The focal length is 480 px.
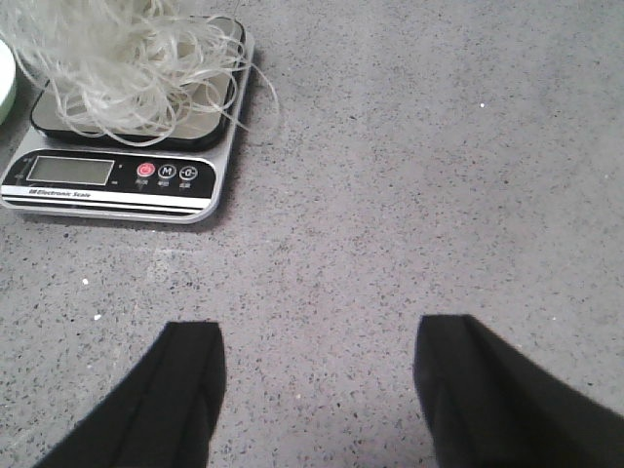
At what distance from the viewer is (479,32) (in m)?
0.456

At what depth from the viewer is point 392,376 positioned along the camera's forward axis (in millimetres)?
270

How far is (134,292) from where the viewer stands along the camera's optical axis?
0.300 m

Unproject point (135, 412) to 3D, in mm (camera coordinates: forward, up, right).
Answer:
(78, -31, -28)

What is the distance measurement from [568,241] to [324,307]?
170mm

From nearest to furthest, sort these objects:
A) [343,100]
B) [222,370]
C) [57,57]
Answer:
[222,370] → [57,57] → [343,100]

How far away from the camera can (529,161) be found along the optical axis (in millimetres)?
362

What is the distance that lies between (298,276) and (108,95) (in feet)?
0.581

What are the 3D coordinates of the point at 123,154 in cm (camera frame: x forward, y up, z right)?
(33.4, 4.7, -12.9)

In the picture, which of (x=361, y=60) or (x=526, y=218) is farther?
(x=361, y=60)

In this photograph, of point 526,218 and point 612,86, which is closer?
point 526,218

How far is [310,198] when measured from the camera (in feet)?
1.120

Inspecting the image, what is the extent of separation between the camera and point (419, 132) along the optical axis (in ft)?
1.248

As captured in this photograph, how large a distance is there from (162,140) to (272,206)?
87mm

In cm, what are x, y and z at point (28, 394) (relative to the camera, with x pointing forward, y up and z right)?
(26.5, -9.4, -15.3)

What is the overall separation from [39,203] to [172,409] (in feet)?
0.928

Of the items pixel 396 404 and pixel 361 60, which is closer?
pixel 396 404

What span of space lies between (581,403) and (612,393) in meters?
0.237

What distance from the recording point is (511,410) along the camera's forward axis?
7.9cm

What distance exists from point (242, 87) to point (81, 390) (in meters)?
0.239

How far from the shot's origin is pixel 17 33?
0.301m

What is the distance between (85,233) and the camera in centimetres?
32.5

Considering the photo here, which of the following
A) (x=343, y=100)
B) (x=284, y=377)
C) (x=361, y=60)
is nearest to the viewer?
(x=284, y=377)
